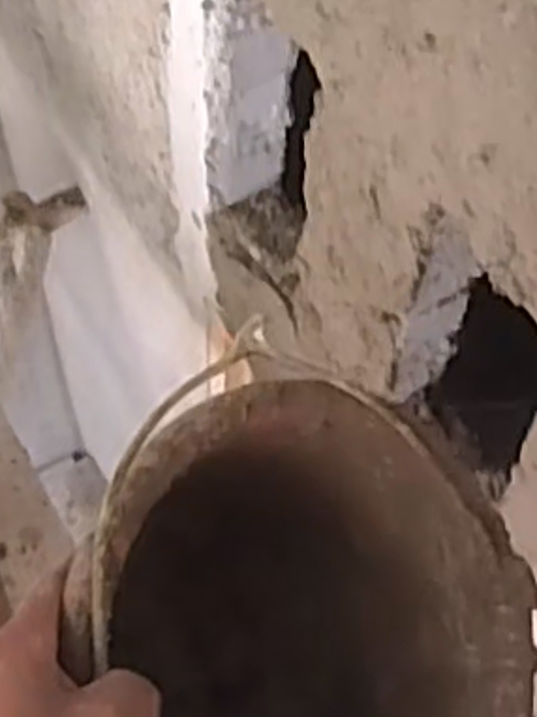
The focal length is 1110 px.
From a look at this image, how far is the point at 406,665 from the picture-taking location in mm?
593

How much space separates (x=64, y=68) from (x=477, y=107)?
44.11 inches

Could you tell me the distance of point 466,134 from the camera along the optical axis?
740 mm

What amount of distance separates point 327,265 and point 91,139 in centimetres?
74.6

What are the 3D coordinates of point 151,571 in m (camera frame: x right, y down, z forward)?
(-0.064, 0.117, 0.607)

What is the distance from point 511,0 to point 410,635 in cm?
36.2

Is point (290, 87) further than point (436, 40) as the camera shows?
Yes

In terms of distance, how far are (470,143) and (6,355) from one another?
1.364 meters

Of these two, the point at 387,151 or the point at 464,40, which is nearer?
the point at 464,40

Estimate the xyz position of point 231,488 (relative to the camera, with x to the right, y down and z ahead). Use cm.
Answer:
(-2.1, 7.4, 62.4)

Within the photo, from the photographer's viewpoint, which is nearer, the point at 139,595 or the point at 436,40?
the point at 139,595

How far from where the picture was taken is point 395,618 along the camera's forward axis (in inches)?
23.66

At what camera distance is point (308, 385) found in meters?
0.511

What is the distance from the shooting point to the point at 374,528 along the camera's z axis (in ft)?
1.961

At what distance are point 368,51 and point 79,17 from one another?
842 millimetres

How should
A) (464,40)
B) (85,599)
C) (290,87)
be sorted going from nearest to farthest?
(85,599) < (464,40) < (290,87)

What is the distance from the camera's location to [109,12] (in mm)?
1399

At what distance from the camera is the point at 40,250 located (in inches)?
74.69

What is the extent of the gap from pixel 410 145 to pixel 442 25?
5.31 inches

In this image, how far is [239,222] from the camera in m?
1.350

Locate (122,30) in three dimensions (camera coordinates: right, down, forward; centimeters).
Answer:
(-18.0, -40.4, 138.7)

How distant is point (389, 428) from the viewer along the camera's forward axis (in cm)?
53.8

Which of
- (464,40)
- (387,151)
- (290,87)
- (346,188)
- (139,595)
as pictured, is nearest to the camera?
(139,595)
